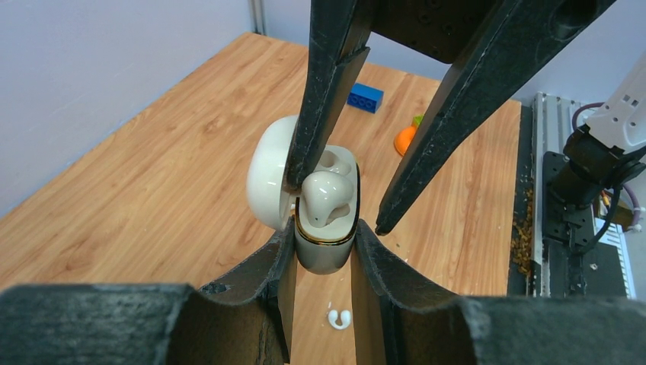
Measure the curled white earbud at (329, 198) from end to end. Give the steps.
True span: about 1.7 cm
Edges: (321, 171), (335, 218)
Apparent span = sqrt((335 - 321)^2 + (218 - 171)^2) = 49 px
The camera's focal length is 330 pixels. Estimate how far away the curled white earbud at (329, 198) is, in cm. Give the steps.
Depth = focal length * true span / apparent span = 330 * 1.7 / 49 = 11.4 cm
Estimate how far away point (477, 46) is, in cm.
8.5
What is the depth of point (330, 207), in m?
0.108
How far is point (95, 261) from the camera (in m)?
0.443
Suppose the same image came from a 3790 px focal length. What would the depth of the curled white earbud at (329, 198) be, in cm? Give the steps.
Depth = focal length * true span / apparent span = 3790 * 1.7 / 49 = 131.5 cm
